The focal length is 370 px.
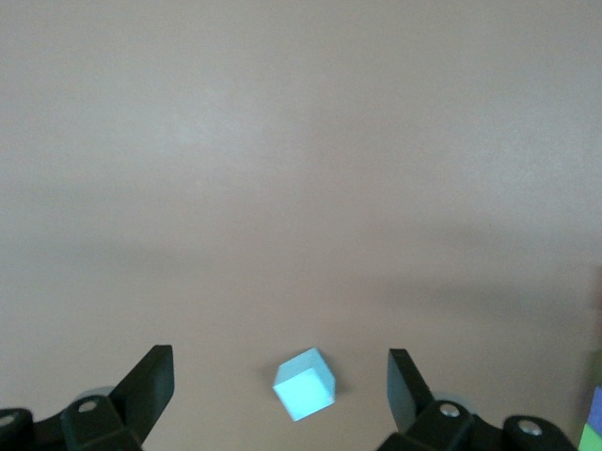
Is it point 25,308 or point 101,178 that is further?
point 25,308

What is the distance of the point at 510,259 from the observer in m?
0.496

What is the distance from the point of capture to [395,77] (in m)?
0.471

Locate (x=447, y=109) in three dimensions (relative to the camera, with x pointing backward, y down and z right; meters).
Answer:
(-0.473, -0.157, 0.187)

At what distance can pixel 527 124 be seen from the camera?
0.467m

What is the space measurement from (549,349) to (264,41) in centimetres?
58.0

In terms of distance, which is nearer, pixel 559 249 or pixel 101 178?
pixel 559 249

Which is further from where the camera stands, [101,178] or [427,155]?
[101,178]

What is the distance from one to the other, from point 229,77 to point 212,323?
0.353 meters

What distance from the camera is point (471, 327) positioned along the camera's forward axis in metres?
0.515

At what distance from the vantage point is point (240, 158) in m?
0.504

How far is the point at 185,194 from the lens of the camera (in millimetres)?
518

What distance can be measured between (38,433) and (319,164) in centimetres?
43.2

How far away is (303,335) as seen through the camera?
538 mm

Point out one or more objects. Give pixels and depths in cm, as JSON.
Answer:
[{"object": "light blue cube", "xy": [304, 383], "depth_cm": 48.4}]

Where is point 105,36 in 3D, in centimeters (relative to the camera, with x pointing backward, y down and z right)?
(-49.2, -26.4, -27.0)

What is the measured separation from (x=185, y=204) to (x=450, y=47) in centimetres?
41.0

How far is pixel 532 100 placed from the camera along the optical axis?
463 millimetres
